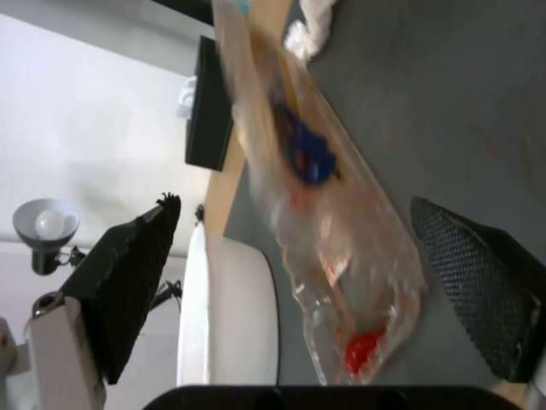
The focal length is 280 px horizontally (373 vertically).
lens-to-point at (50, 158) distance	719 millimeters.
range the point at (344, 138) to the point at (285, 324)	176 millimeters.
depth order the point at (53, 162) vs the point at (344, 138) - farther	The point at (53, 162).
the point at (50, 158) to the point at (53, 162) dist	11 millimeters.
